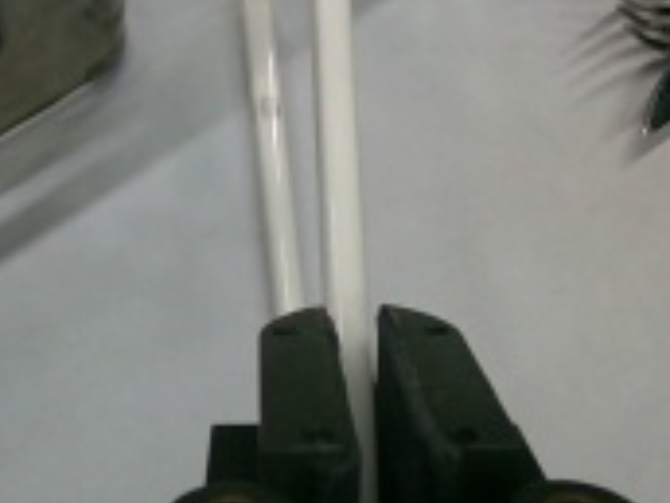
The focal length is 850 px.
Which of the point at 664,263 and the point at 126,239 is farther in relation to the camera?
the point at 664,263

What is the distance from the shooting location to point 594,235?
21.7cm

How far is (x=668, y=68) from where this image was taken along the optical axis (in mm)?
227

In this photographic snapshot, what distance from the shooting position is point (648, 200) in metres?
0.224

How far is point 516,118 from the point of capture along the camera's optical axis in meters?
0.224

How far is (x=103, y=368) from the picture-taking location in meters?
0.180

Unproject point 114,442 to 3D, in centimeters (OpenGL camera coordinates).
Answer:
(-4.7, -4.1, -17.6)

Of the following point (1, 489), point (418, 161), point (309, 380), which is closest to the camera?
point (309, 380)

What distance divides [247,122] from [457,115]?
0.177ft

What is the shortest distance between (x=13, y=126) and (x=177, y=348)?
0.063 metres

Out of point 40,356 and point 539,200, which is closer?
point 40,356

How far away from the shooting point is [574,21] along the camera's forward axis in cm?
23.8

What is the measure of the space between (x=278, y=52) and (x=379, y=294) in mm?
67

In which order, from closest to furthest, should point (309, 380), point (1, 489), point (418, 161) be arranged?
point (309, 380)
point (1, 489)
point (418, 161)

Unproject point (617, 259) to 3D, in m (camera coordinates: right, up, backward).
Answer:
(0.070, -0.002, -0.216)

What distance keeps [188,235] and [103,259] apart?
0.020m

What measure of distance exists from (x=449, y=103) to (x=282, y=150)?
0.152 ft

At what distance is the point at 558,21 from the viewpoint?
9.32 inches

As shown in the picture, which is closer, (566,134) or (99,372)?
(99,372)

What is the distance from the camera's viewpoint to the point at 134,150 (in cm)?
19.9

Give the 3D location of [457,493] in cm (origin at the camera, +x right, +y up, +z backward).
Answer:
(1.1, -2.1, -7.4)

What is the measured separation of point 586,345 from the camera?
207mm
